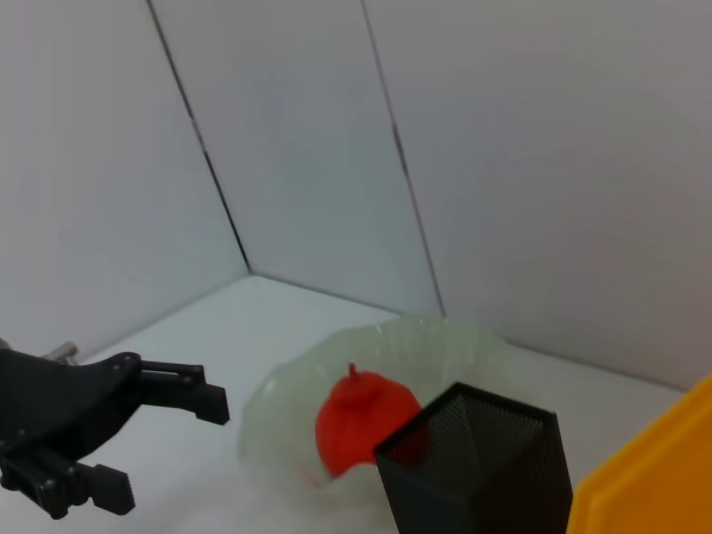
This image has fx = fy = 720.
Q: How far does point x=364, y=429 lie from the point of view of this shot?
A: Roughly 51.9 centimeters.
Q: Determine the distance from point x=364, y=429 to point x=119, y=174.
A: My estimate is 53.9 centimeters.
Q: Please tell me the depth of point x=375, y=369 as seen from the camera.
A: About 63.1 centimeters.
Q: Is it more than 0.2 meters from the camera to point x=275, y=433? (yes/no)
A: Yes
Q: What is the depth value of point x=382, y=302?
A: 79.2 centimeters or so.
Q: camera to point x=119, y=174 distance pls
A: Approximately 90.3 centimeters.
